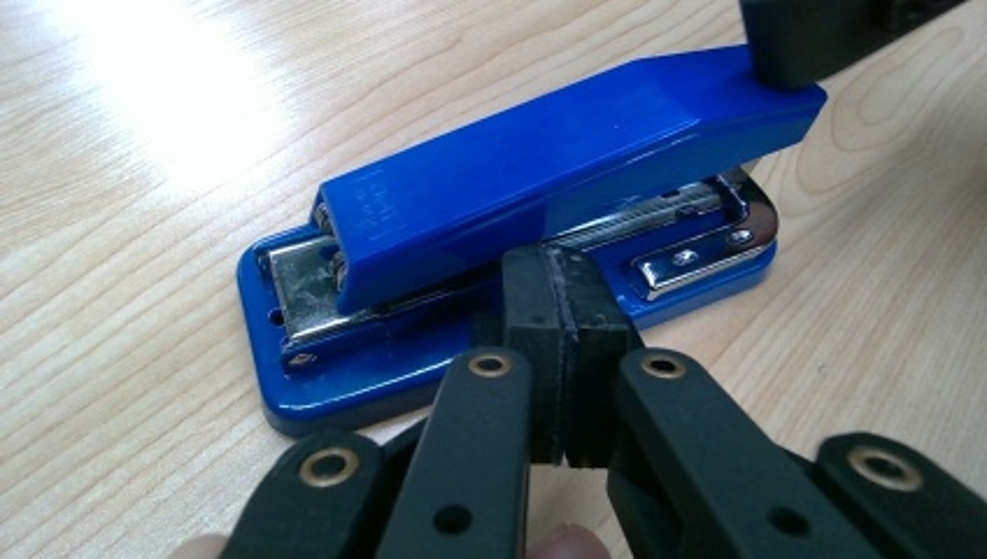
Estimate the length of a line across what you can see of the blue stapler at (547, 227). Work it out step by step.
Physical size ≈ 13.0 cm
Opposite edges: (250, 336), (804, 134)
Size in pixels = √((804 − 250)² + (336 − 134)²) = 590 px
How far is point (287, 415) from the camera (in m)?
0.10
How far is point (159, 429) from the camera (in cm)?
10.2
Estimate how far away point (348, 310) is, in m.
0.10
